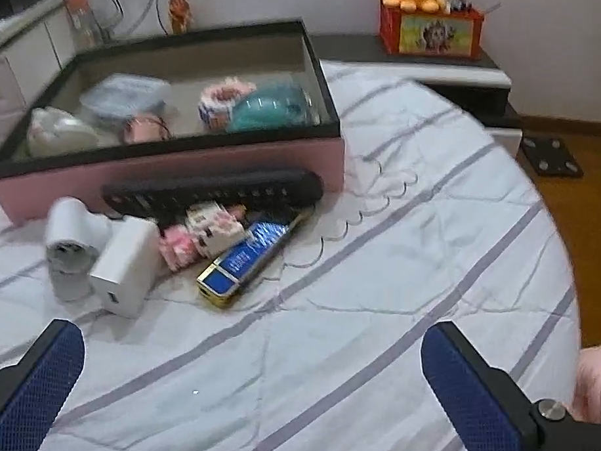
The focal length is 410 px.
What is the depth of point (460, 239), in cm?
24.0
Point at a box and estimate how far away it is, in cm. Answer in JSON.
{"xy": [448, 35], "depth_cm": 109.0}
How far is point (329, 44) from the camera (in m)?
1.27
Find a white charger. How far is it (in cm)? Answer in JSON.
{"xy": [127, 266], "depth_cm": 22.0}
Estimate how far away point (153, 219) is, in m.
0.27
